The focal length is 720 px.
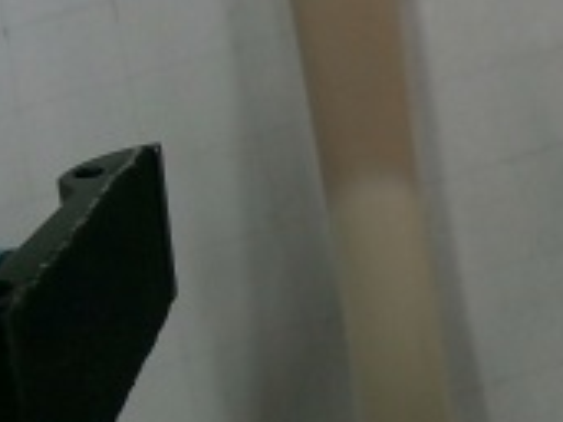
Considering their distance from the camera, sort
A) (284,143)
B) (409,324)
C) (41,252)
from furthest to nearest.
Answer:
(284,143) > (409,324) > (41,252)

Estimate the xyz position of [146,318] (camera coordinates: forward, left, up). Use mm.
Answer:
(95, 17, -13)

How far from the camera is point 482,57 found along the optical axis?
141 mm

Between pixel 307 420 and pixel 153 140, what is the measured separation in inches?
2.45

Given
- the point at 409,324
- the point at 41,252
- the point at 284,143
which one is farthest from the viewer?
the point at 284,143

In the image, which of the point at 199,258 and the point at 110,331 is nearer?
the point at 110,331

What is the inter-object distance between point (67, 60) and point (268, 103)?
0.145 feet

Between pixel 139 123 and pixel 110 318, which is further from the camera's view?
pixel 139 123

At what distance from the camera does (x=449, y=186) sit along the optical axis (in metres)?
0.137

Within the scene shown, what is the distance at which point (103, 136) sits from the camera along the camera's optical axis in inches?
5.89

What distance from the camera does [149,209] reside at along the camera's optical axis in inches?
3.80

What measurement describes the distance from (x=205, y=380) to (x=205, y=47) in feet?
0.218

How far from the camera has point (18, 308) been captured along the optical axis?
2.69 inches

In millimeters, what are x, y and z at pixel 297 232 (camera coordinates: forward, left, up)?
(140, -4, -4)

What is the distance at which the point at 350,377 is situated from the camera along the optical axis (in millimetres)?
133

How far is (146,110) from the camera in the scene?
14.9cm

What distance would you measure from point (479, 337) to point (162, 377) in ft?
0.194

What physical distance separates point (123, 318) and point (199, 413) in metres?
0.054

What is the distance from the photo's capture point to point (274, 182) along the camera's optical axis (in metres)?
0.142

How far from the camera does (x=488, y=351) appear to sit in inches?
5.13

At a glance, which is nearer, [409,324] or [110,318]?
[110,318]

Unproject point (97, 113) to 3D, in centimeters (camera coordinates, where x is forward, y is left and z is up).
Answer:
(15.1, 3.7, 2.0)
